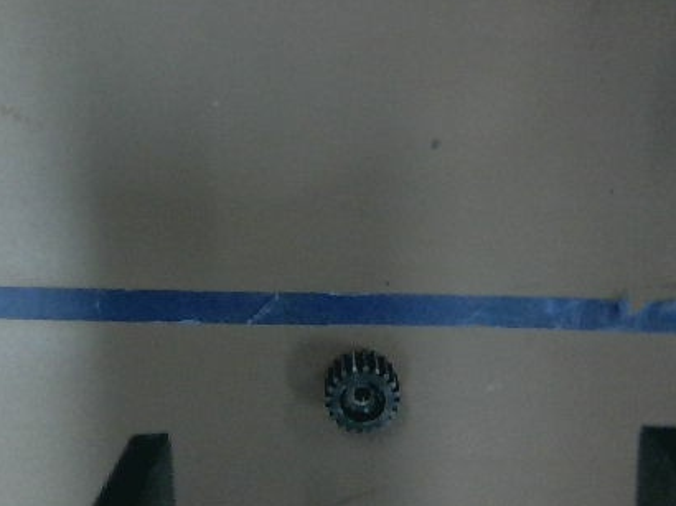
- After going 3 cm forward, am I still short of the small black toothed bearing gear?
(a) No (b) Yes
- (b)
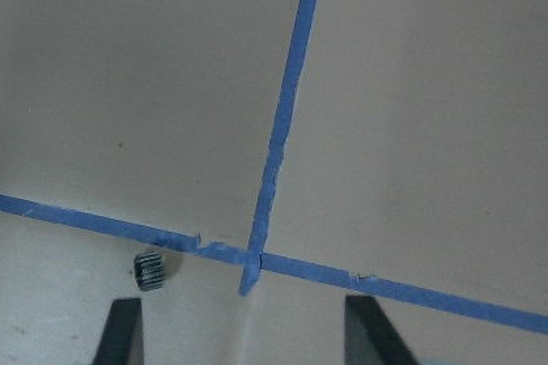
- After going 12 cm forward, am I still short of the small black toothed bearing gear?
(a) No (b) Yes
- (b)
